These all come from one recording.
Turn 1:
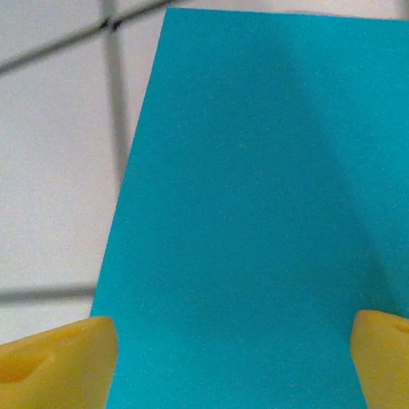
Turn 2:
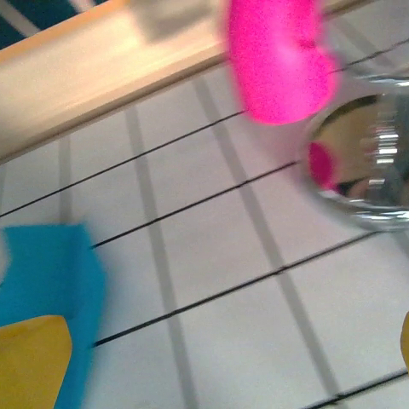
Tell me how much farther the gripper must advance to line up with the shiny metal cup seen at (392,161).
0.206 m
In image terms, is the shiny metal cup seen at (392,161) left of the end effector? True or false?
False
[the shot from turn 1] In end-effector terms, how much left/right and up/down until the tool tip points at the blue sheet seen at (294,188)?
Right 0.019 m; up 0.032 m
